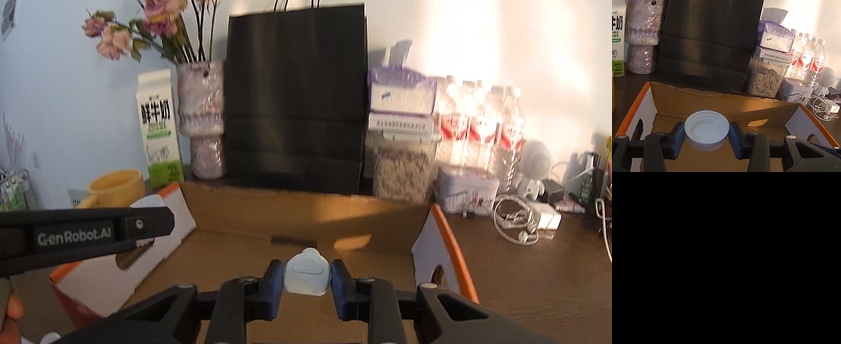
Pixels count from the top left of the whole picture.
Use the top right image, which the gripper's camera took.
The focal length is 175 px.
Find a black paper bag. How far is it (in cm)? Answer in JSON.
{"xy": [712, 32], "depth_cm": 46.0}
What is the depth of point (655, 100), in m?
0.33
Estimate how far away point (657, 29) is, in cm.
46.1
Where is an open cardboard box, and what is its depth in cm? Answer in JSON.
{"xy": [727, 104], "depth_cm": 33.9}
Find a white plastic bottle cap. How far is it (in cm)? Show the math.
Location: (706, 130)
Edges: (684, 127), (729, 127)
Apparent size = 729 - 684 = 45 px
Physical size ≈ 3.4 cm
Depth = focal length * physical size / apparent size = 175 * 3.4 / 45 = 13.2 cm
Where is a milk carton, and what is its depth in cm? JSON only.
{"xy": [612, 35], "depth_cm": 40.1}
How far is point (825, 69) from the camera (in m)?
0.57
